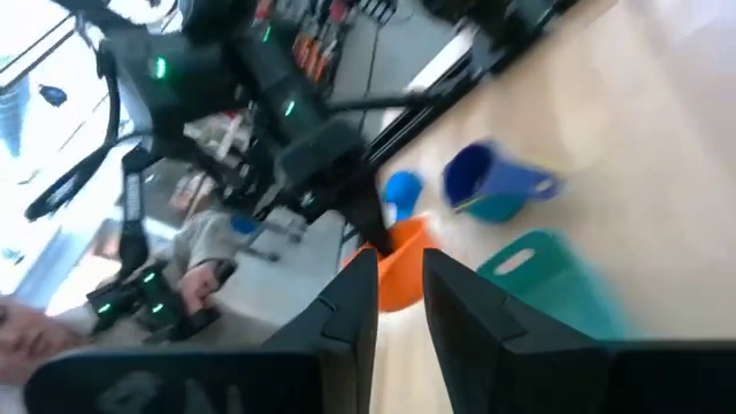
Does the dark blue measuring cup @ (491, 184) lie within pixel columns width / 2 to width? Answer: Yes.
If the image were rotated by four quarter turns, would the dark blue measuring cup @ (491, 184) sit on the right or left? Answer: Right.
